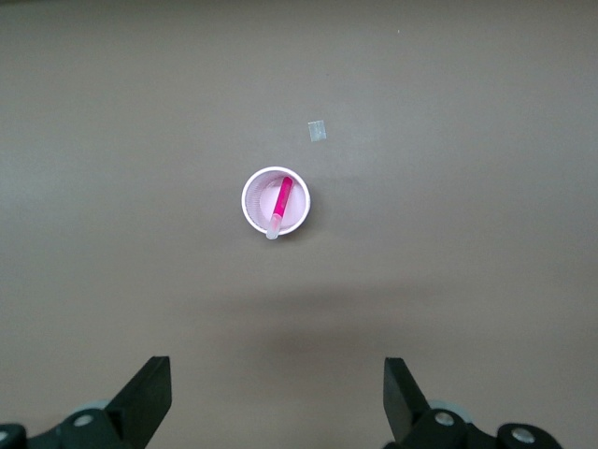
Q1. What's nearer the camera in this picture, pixel (12, 263) or the marker at (282, 204)?
A1. The marker at (282, 204) is closest.

Q2. Is pixel (159, 77) located more distant from the camera compared to pixel (428, 424)? True or false?
A2. True

Q3. Tell me the distance from the viewpoint to pixel (384, 183).
A3. Close to 547 millimeters.

